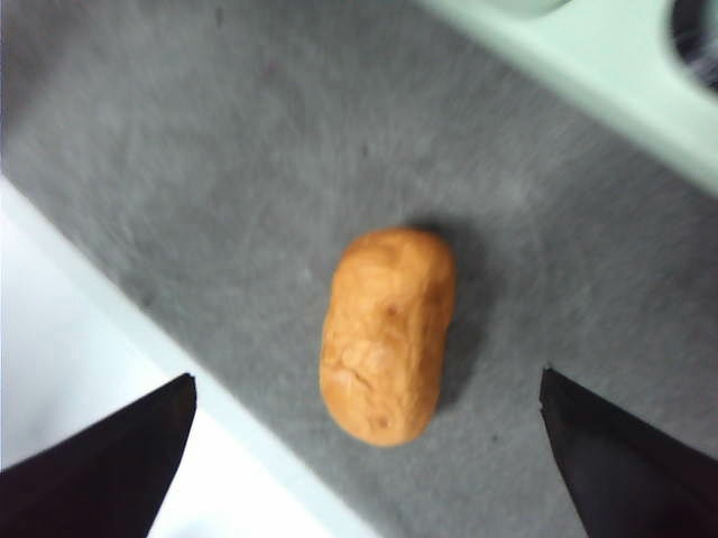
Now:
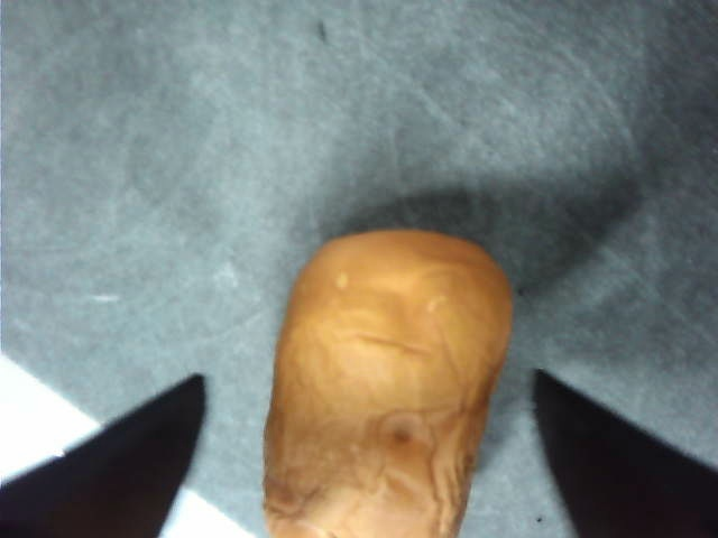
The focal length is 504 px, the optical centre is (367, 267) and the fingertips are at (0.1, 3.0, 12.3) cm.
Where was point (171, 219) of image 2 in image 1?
[278, 244]
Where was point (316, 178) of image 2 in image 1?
[358, 221]
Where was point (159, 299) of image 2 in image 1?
[265, 291]
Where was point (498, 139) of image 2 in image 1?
[453, 198]
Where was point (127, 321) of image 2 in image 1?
[243, 304]
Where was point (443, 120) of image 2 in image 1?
[425, 189]
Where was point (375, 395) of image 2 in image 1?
[377, 290]
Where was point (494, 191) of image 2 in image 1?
[452, 223]
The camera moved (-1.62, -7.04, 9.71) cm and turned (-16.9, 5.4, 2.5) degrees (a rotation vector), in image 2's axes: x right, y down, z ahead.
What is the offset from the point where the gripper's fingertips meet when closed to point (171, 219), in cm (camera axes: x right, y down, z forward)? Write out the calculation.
Same point in image 1: (278, 244)
Lens distortion: small
Without the rotation = (278, 244) rotated by (16.9, -5.4, -2.5) degrees = (216, 91)
Disparity in y = 91 - 219 = -128 px
Pixels from centre = 91 - 267 = -176 px
Depth = (focal length * move down - pixels from centre * move ahead) / disparity = (504 * (-7.04) - (-176) * 9.71) / (-128) = (-3548.16 - (-1708.96)) / (-128) = -1839.2 / (-128) = 14.4 cm
Right of the camera = (x - centre x) * depth / focal length = (171 - 367) * 14.4 / 504 = -5.6 cm
Down from the camera = (y - centre y) * depth / focal length = (219 - 267) * 14.4 / 504 = -1.4 cm
From the fingertips = (right, down, depth) - fingertips = (-5.6, -1.4, 14.4) - (0.1, 3.0, 12.3) = (-5.7, -4.4, 2.1) cm
Between the fingers? no
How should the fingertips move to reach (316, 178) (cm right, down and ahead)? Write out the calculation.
Same point in image 1: (358, 221)
Lens distortion: small
Without the rotation = (358, 221) rotated by (16.9, -5.4, -2.5) degrees = (302, 63)
Disparity in y = 63 - 178 = -115 px
Pixels from centre = 63 - 267 = -204 px
Depth = (focal length * move down - pixels from centre * move ahead) / disparity = (504 * (-7.04) - (-204) * 9.71) / (-115) = (-3548.16 - (-1980.84)) / (-115) = -1567.32 / (-115) = 13.6 cm
Right of the camera = (x - centre x) * depth / focal length = (316 - 367) * 13.6 / 504 = -1.4 cm
Down from the camera = (y - centre y) * depth / focal length = (178 - 267) * 13.6 / 504 = -2.4 cm
From the fingertips = (right, down, depth) - fingertips = (-1.4, -2.4, 13.6) - (0.1, 3.0, 12.3) = (-1.5, -5.4, 1.3) cm
Between the fingers? no
